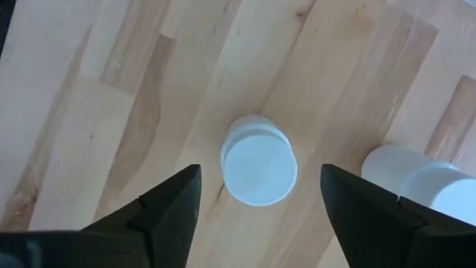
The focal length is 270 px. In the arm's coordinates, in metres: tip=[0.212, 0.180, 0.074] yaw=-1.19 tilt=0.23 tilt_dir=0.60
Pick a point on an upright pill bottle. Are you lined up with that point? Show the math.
Upright pill bottle: at (258, 160)
Spot straight below the gripper: (266, 169)
Error right in the picture: about -0.004 m
Error up in the picture: about 0.005 m
Picture right, in the arm's axes = (cos(yaw), sin(yaw)) = (cos(-1.19), sin(-1.19)) = (0.372, -0.928)
Picture up, in the arm's axes = (-sin(yaw), cos(yaw)) = (0.928, 0.372)
Move = error right * picture right + error up * picture up = -0.004 * (0.372, -0.928) + 0.005 * (0.928, 0.372) = (0.003, 0.006) m
New position = tip + move = (0.212, 0.180) + (0.003, 0.006) = (0.215, 0.186) m
Distance to move = sqrt(0.003^2 + 0.006^2) = 0.007 m
Lined up (within 0.02 m)? 0.007 < 0.02, so yes
